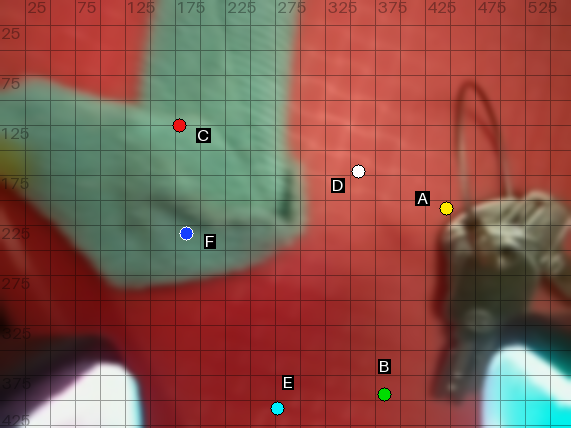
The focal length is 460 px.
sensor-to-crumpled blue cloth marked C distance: 10.5 cm
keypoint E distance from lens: 12.8 cm
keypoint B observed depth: 13.4 cm
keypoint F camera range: 10.9 cm
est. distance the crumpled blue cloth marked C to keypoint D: 5.1 cm
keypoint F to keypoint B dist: 7.6 cm
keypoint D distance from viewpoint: 12.7 cm
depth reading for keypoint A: 13.3 cm
